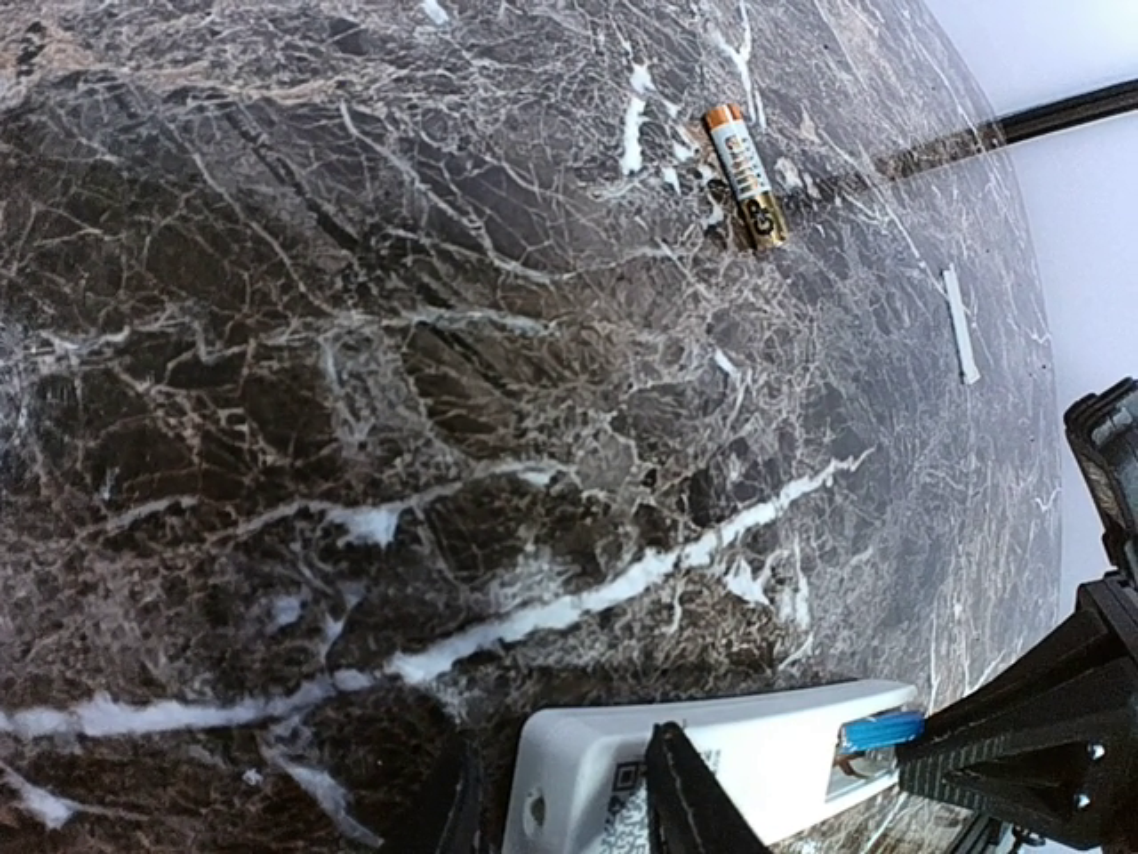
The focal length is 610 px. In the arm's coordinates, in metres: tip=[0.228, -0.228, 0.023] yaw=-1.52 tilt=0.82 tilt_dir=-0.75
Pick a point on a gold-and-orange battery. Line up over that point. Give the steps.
Gold-and-orange battery: at (729, 132)
Where the gripper would land: (568, 753)
Gap right in the picture ≈ 0.062 m
Gap up in the picture ≈ 0.140 m
Picture right, in the arm's axes = (cos(yaw), sin(yaw)) = (cos(-1.52), sin(-1.52)) = (0.051, -0.999)
Picture up, in the arm's axes = (-sin(yaw), cos(yaw)) = (0.999, 0.051)
Move = gap right * picture right + gap up * picture up = 0.062 * (0.051, -0.999) + 0.140 * (0.999, 0.051) = (0.143, -0.055) m
Target = tip + move = (0.228, -0.228) + (0.143, -0.055) = (0.371, -0.283) m
Length of the move = sqrt(0.143^2 + (-0.055)^2) = 0.153 m
Lined up to begin with (within 0.02 m)? 0.153 >= 0.02, so no
